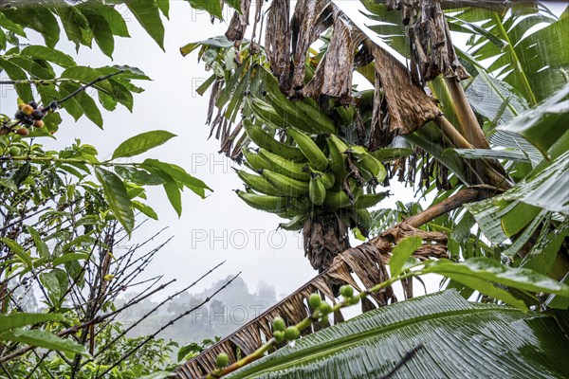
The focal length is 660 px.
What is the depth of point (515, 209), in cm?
117.9
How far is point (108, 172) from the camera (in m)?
1.203
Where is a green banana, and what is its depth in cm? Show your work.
Pixel: (271, 142)
Opposite edges: (243, 124), (302, 160)
Span in pixels = sqrt((302 - 243)**2 + (160 - 124)**2) = 69 px
True span ~ 19.8 cm
Depth = focal length * true span / span in pixels = 660 * 19.8 / 69 = 189.4 cm
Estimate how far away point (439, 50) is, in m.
1.589
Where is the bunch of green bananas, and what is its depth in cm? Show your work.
Pixel: (309, 177)
Opposite edges: (245, 162), (387, 192)
Span in pixels = sqrt((387 - 245)**2 + (192 - 162)**2) = 145 px
True span ~ 39.1 cm
Depth = focal length * true span / span in pixels = 660 * 39.1 / 145 = 178.0 cm
